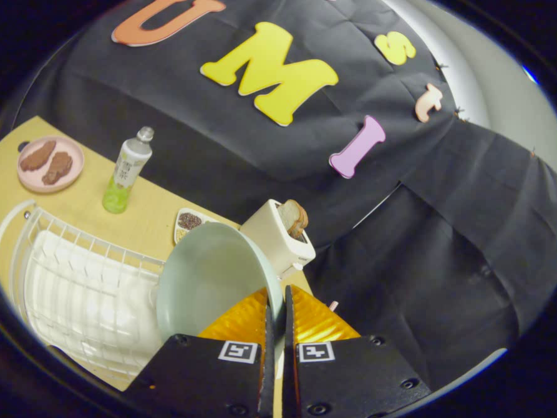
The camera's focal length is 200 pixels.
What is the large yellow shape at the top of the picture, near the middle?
It is a yellow letter M.

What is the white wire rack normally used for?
Drying dishes

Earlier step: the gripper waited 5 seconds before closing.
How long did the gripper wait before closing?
The gripper waited 5 seconds before closing.

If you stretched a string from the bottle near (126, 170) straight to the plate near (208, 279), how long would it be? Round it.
11 inches.

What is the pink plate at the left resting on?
The wooden table

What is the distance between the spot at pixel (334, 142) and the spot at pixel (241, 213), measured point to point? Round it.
18 inches.

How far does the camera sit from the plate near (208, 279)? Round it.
8 inches.

